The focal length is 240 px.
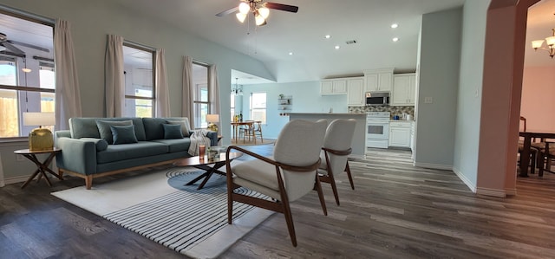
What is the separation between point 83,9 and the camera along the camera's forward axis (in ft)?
12.2

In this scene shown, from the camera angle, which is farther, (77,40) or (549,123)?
(549,123)

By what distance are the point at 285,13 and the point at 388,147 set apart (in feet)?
16.7

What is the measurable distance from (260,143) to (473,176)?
19.1 feet

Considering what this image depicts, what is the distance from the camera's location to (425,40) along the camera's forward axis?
4320 millimetres

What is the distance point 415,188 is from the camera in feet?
10.2

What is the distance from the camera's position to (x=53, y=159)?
3.45 metres

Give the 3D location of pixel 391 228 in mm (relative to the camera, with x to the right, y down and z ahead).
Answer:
(958, 830, 1980)

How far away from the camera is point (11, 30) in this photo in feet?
10.8

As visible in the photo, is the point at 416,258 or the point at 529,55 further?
the point at 529,55

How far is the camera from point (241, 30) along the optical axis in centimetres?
533

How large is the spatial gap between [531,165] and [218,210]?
17.3 feet

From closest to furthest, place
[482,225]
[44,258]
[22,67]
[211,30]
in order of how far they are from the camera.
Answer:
[44,258] → [482,225] → [22,67] → [211,30]

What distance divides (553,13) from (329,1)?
3.78 meters

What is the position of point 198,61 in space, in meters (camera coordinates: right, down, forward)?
(-1.98, -1.71, 5.89)

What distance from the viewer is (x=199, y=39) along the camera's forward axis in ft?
19.1

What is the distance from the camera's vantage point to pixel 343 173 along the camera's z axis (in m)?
3.85

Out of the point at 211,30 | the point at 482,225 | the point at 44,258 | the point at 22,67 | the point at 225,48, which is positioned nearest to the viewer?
the point at 44,258

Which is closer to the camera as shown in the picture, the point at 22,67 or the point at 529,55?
the point at 22,67

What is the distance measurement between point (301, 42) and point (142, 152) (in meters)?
4.51

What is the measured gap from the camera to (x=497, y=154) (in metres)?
2.83

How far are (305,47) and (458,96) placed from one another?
3754 millimetres

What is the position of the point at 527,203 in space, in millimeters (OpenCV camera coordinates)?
(2747, 819, 2590)
